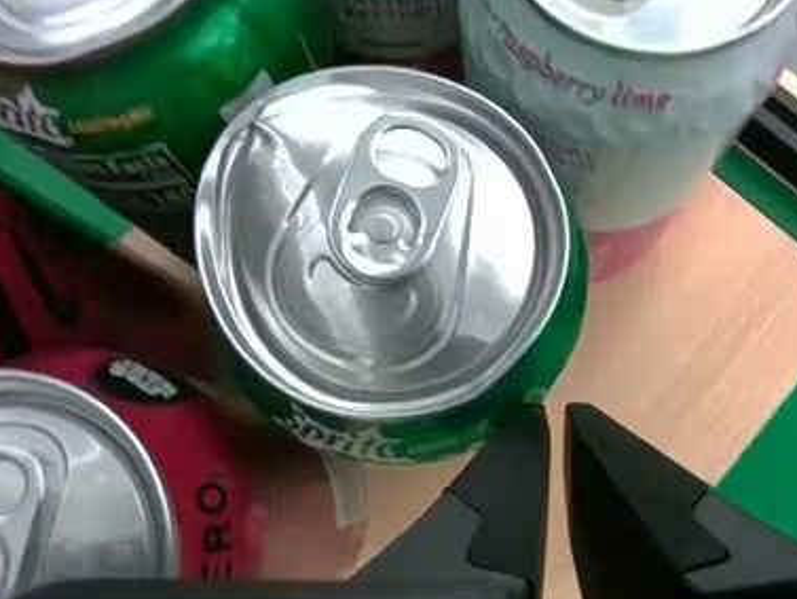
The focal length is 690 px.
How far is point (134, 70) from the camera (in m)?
0.11
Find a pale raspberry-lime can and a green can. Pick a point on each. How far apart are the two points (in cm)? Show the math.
Pale raspberry-lime can: at (643, 73), depth ≈ 11.3 cm
Green can: at (392, 263), depth ≈ 10.6 cm
Gap across the image ≈ 5.1 cm
Depth gap = 11.3 - 10.6 = 0.7 cm
Straight-line distance = sqrt(gap across the image^2 + depth gap^2) = sqrt(5.1^2 + 0.7^2) = 5.1 cm
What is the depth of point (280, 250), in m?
0.11
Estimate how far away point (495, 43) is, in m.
0.12
